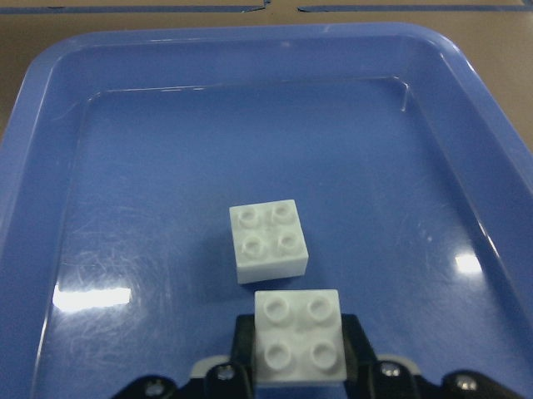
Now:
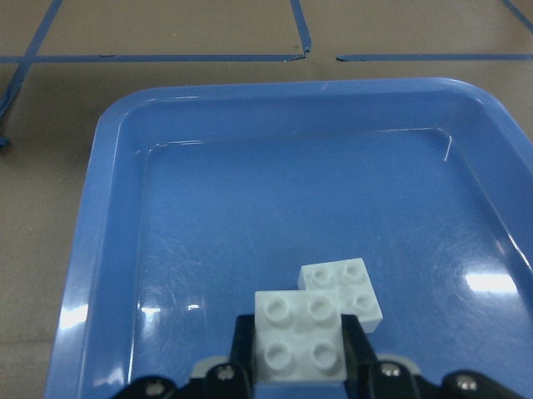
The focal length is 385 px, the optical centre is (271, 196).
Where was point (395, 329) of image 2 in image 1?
[327, 272]
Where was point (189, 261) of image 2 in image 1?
[120, 207]
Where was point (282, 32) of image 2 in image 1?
out of view
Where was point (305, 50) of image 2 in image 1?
[265, 1]
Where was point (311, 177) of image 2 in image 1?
[257, 125]
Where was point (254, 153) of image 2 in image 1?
[200, 102]
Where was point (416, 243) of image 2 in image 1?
[360, 189]
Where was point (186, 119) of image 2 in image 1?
[126, 65]
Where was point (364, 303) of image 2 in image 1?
[290, 243]
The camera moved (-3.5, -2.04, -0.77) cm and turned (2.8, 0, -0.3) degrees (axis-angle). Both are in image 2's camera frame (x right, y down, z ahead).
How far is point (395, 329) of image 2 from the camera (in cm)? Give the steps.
Match in image 1: (327, 272)
Lens distortion: small
Without the rotation = (327, 272) rotated by (-2.8, 0, 0.3) degrees = (327, 292)
Shift in x = 327 - 395 = -68 px
Pixels from centre = 327 - 271 = 56 px
Depth = (focal length * move right - pixels from centre * move ahead) / shift = (385 * (-3.5) - 56 * (-0.77)) / (-68) = (-1347.5 - (-43.12)) / (-68) = -1304.38 / (-68) = 19.2 cm
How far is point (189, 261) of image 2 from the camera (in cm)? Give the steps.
Match in image 1: (120, 207)
Lens distortion: small
Without the rotation = (120, 207) rotated by (-2.8, 0, 0.3) degrees = (120, 225)
Shift in x = 120 - 189 = -69 px
Pixels from centre = 120 - 271 = -151 px
Depth = (focal length * move right - pixels from centre * move ahead) / shift = (385 * (-3.5) - (-151) * (-0.77)) / (-69) = (-1347.5 - 116.27) / (-69) = -1463.77 / (-69) = 21.2 cm
